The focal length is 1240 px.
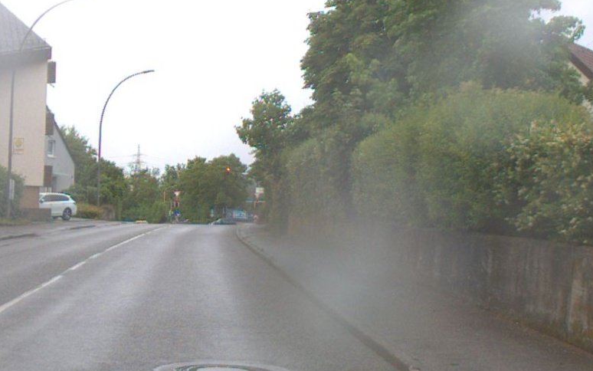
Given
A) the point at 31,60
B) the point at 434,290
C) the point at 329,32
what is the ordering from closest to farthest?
the point at 434,290, the point at 329,32, the point at 31,60

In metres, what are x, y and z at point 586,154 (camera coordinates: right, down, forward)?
(2.67, -0.27, 11.69)

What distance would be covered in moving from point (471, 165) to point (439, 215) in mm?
2515

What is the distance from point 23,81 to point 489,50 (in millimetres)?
46847

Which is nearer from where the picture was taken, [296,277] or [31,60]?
[296,277]

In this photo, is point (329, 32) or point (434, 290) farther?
point (329, 32)

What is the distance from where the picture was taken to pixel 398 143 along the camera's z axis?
20.2m

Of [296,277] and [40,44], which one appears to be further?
[40,44]

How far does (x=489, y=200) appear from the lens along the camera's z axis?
14.8 metres

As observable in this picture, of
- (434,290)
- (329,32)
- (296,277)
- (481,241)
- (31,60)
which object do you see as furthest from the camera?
(31,60)

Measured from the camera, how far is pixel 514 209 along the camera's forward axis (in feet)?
48.4

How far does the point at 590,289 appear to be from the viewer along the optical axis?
1144 cm

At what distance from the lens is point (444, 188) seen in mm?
16693

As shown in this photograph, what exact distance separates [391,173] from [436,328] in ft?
26.2

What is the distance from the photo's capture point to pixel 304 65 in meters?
43.7

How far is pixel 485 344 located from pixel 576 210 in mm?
1592

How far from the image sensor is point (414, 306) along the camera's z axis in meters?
15.1

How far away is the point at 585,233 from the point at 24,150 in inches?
1779

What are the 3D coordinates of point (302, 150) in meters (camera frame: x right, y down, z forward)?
(0.15, -0.95, 35.81)

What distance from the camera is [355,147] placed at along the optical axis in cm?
2657

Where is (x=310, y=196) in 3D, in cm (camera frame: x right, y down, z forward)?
(38, 30, 3503)

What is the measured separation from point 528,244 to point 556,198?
39.3 inches

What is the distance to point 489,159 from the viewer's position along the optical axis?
14.6 meters
